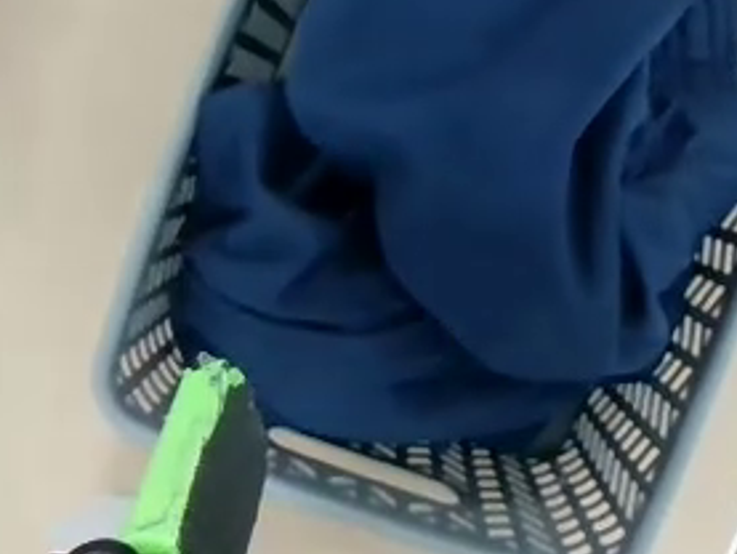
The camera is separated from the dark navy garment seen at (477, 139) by 11.2 inches.
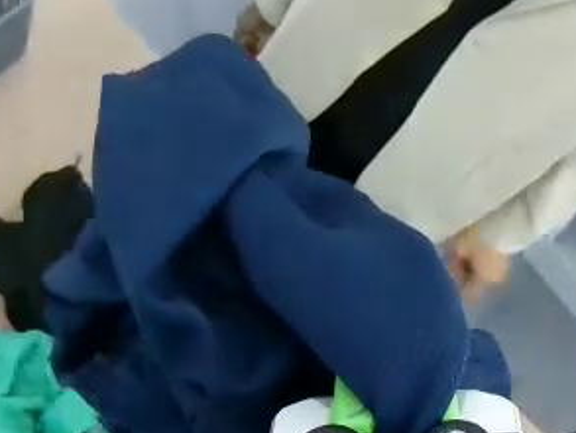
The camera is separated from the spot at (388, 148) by 34.9 inches.
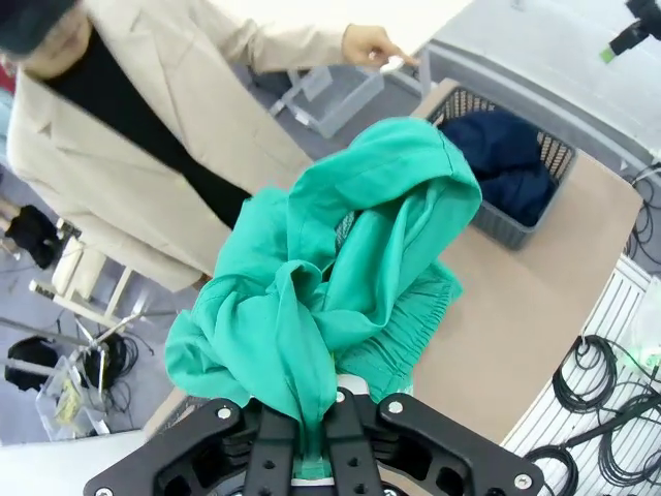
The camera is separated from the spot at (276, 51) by 28.2 inches.
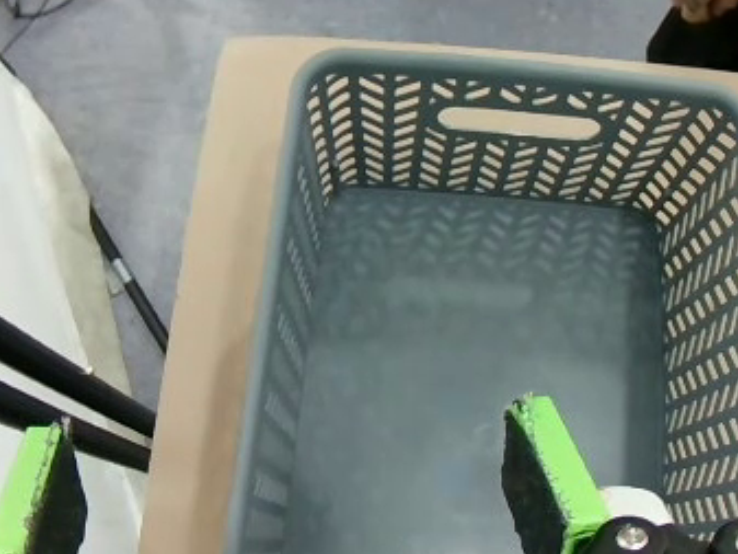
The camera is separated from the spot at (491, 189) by 18.2 inches.
